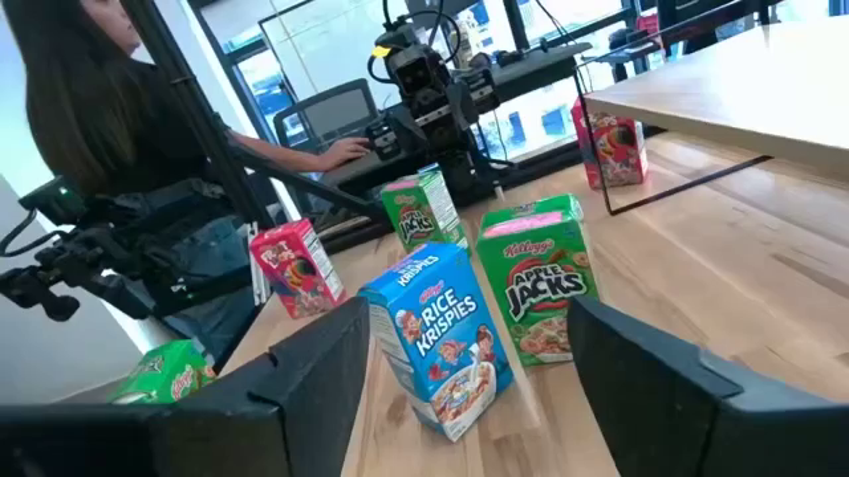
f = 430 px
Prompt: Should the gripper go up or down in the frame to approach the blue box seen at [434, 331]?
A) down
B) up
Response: A

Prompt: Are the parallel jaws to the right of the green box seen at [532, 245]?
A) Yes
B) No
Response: B

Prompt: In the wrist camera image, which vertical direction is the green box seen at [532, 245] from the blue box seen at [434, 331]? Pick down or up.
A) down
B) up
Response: B

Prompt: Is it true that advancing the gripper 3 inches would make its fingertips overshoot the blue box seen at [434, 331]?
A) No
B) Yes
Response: A

